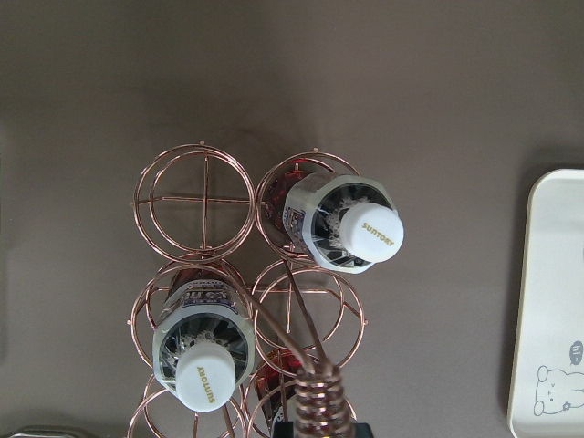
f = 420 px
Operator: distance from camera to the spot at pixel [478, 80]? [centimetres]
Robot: Estimated at 43.0 centimetres.
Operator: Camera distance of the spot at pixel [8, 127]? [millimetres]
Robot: Roughly 400 millimetres.
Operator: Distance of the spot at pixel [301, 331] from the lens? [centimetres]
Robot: Around 44.5 centimetres.
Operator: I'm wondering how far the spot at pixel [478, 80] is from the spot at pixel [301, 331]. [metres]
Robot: Somewhere around 0.315 metres.
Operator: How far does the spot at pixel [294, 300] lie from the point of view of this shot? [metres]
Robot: 0.440 metres from the camera.
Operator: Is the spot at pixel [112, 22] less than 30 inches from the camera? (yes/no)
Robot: yes
